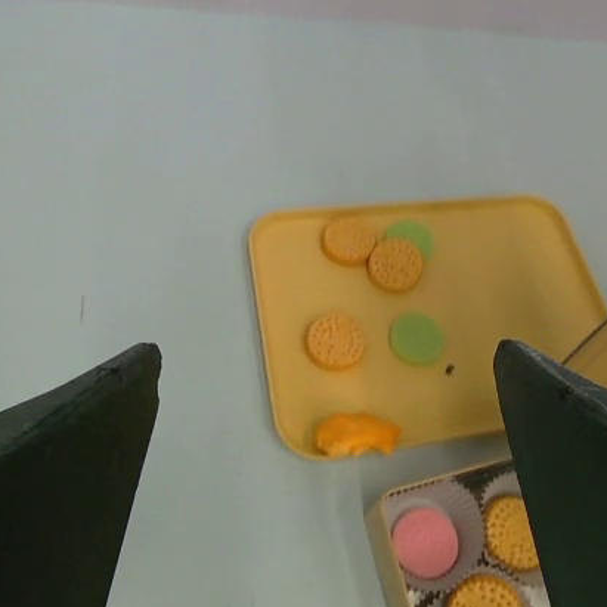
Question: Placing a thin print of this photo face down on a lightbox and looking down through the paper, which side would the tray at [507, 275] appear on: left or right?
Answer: Left.

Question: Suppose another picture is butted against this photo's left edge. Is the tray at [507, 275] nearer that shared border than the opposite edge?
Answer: No.

